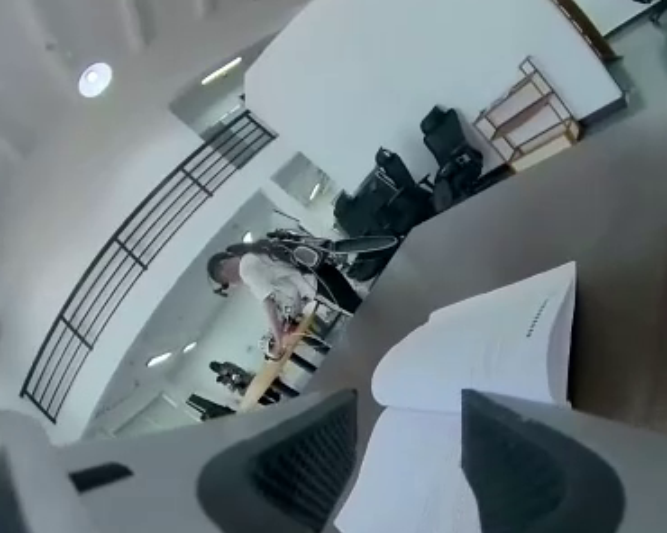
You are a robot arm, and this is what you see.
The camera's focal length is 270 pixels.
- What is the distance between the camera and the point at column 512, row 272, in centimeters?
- 33.1 centimeters
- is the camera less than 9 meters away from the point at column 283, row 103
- yep
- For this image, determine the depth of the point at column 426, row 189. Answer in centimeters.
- 265.2 centimeters
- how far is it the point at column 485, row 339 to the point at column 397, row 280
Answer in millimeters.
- 521 millimeters
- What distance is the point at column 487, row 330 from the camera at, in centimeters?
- 26.0 centimeters
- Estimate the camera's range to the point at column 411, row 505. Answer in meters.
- 0.220 meters
